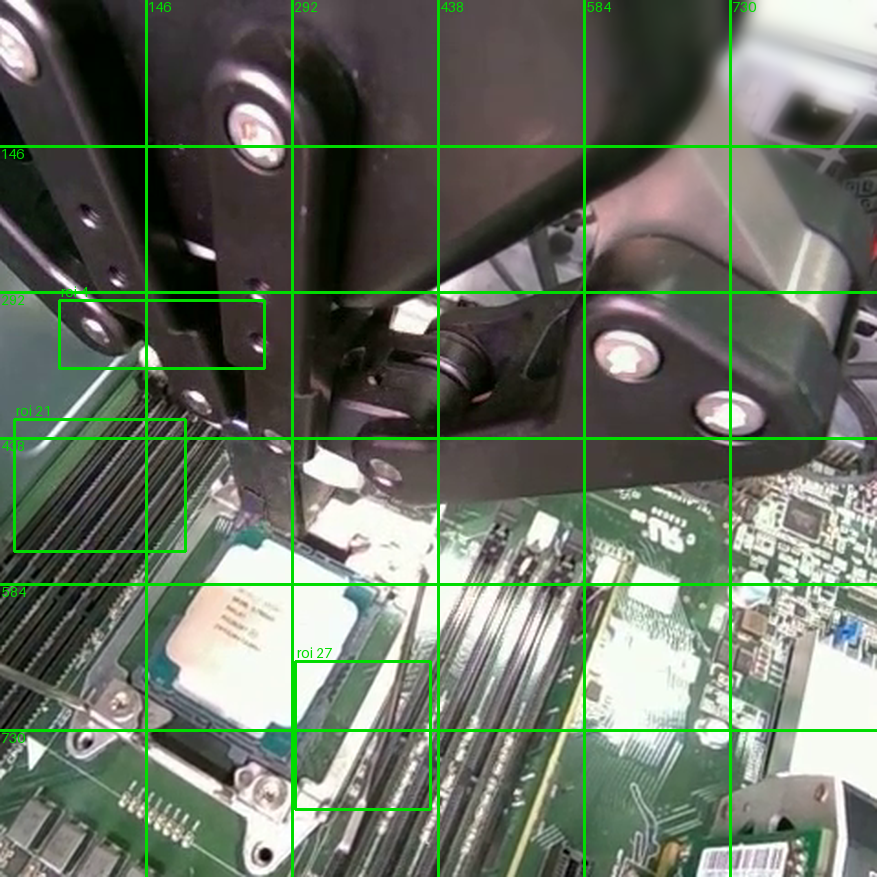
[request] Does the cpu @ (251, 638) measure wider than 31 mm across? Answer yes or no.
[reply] yes
